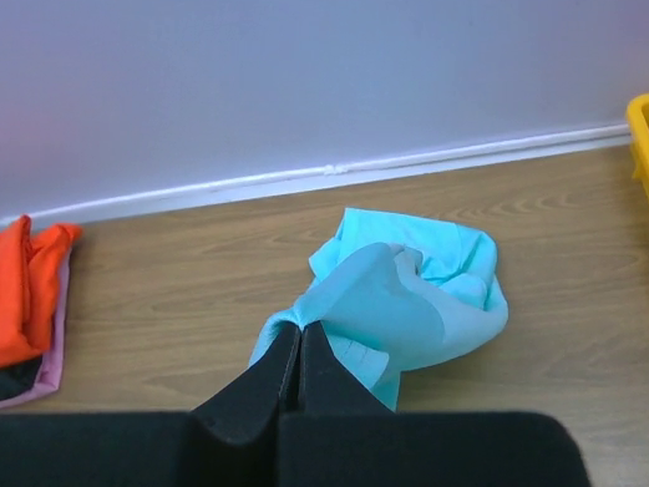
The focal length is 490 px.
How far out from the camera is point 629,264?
0.47m

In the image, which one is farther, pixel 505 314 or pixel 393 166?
pixel 393 166

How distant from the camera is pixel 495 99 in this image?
1.707 feet

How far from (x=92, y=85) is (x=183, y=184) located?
18.7 cm

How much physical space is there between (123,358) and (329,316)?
499mm

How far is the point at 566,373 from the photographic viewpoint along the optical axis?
1.446 feet

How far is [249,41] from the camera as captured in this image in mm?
469

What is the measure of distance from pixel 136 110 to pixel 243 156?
135 mm

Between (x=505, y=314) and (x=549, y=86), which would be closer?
(x=505, y=314)

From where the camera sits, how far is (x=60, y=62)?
499mm

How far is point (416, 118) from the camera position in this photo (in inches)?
21.69

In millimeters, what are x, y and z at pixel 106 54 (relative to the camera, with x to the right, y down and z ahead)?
(-216, -188, 487)

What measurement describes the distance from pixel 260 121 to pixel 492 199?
0.903 feet

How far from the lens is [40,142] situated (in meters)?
0.61

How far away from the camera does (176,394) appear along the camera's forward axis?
542mm

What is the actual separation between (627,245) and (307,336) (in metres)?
0.47

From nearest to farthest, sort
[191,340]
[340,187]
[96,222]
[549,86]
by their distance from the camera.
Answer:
[549,86]
[191,340]
[340,187]
[96,222]

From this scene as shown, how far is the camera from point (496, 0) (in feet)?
1.38

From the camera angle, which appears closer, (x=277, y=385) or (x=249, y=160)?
(x=277, y=385)

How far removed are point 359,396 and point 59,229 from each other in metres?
0.66

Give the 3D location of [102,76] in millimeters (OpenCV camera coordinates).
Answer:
(-232, -174, 514)

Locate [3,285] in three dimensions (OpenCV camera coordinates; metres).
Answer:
(-0.389, 0.051, 0.583)

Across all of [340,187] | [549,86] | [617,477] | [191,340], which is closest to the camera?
[617,477]
